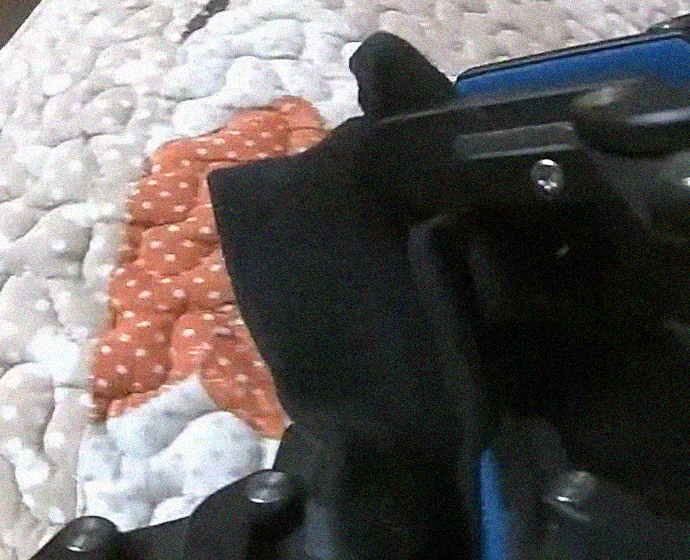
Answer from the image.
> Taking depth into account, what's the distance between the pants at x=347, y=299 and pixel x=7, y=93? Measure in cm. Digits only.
15.0
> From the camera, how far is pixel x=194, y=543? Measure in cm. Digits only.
7.5
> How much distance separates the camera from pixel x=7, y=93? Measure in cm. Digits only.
17.2
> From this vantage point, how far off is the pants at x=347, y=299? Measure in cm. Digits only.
9.8
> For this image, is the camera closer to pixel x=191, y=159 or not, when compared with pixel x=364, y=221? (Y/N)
N.
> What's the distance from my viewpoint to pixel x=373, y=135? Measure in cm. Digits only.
10.1
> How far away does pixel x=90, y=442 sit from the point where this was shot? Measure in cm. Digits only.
11.7
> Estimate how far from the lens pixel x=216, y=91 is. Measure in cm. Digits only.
16.8
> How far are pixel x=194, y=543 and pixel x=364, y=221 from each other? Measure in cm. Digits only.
5.8
